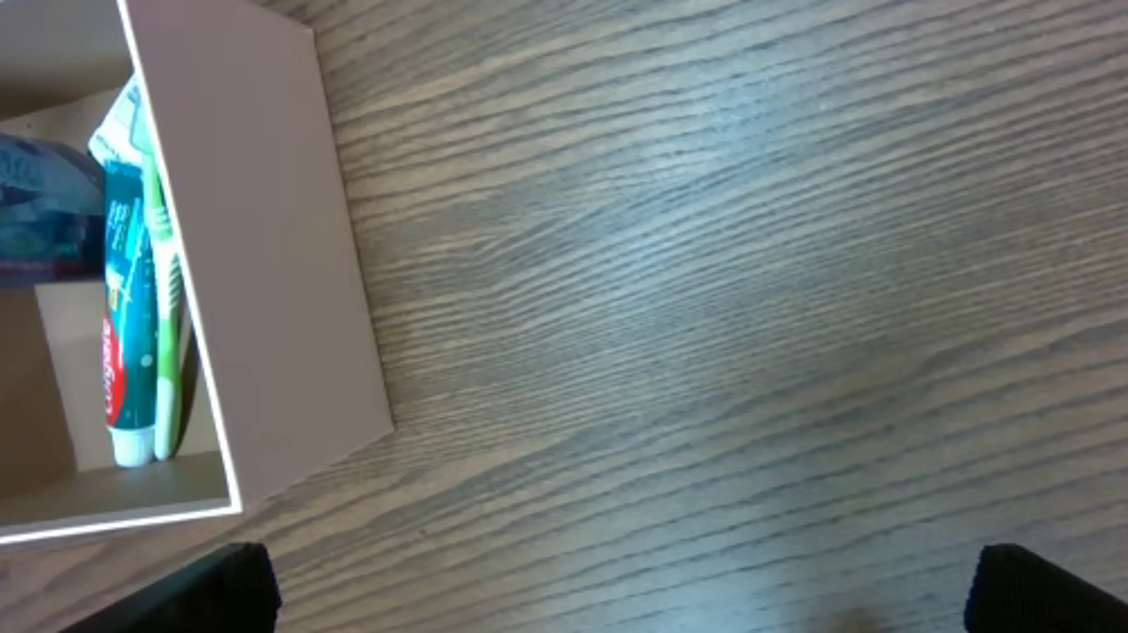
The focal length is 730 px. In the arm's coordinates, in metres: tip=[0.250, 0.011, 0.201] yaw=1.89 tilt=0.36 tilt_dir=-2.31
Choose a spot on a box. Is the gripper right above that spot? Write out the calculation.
Box: at (25, 43)
Going straight down, the gripper lands at: (707, 345)
Error right in the picture ≈ -0.261 m
Error up in the picture ≈ 0.120 m
Picture right, in the arm's axes = (cos(yaw), sin(yaw)) = (cos(1.89), sin(1.89)) = (-0.314, 0.949)
Picture up, in the arm's axes = (-sin(yaw), cos(yaw)) = (-0.949, -0.314)
Move = error right * picture right + error up * picture up = -0.261 * (-0.314, 0.949) + 0.120 * (-0.949, -0.314) = (-0.032, -0.285) m
Goal = tip + move = (0.250, 0.011) + (-0.032, -0.285) = (0.218, -0.274) m
Distance to move = sqrt((-0.032)^2 + (-0.285)^2) = 0.287 m
Lined up (within 0.02 m)? 0.287 >= 0.02, so no
